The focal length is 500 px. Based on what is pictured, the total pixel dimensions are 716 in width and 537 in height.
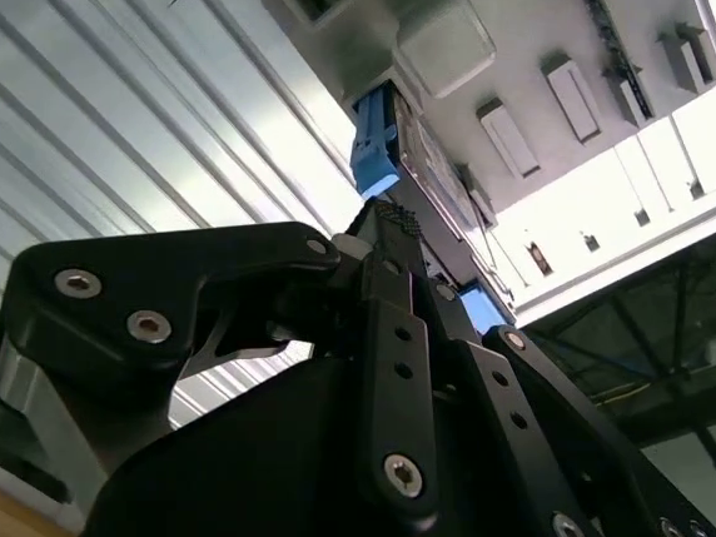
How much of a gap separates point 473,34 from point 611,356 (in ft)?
4.935

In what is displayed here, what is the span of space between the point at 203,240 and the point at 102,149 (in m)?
0.320

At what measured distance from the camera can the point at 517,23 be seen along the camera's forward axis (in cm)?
29.8

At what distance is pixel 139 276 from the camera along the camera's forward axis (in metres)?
0.079

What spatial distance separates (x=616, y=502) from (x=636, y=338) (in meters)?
1.551

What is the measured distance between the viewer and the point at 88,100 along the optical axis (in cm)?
34.1

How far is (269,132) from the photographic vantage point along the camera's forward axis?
35.0 centimetres

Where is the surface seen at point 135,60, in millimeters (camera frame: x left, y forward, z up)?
(148, 325, 139)

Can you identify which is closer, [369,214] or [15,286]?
[15,286]

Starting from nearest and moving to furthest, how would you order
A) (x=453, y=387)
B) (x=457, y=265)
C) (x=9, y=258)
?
(x=453, y=387) → (x=457, y=265) → (x=9, y=258)

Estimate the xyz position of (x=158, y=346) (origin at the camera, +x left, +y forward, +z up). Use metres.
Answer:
(0.028, 0.070, -0.011)

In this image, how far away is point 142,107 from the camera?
0.342 metres

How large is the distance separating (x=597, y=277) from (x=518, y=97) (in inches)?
6.83

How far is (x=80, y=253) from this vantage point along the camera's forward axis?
77mm

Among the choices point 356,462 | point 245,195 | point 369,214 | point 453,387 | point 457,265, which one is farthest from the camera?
point 245,195

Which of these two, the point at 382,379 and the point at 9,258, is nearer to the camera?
the point at 382,379

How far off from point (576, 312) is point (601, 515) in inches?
55.45

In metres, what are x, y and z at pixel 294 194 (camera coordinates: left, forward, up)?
(0.048, 0.376, 0.056)

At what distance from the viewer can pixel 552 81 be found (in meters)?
0.307

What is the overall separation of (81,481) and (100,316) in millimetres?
22

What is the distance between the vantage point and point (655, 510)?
0.272 ft

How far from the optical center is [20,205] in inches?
15.28

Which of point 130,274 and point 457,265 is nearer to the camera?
point 130,274
